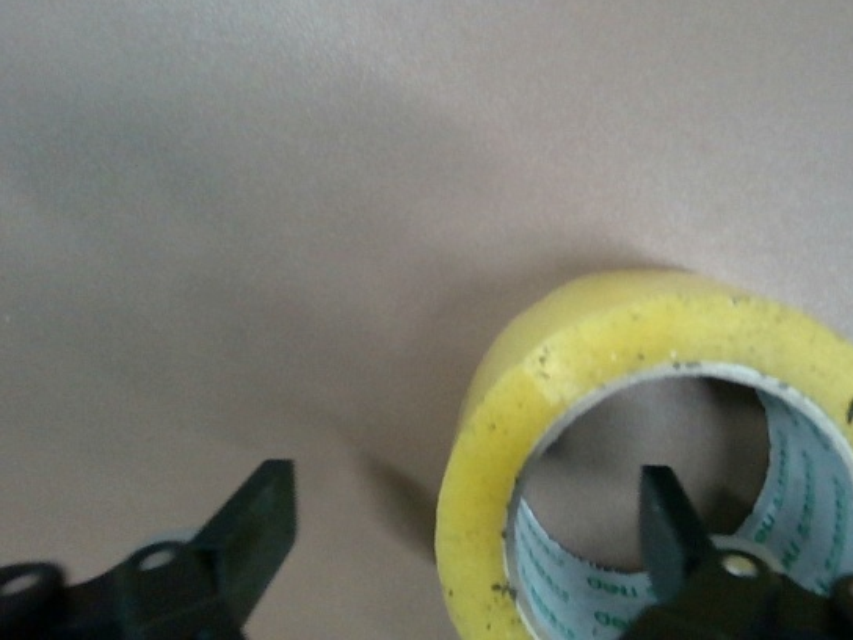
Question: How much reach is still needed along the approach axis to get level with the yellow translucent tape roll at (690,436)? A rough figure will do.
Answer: 1 centimeter

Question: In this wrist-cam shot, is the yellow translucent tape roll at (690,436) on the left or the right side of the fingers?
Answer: Right

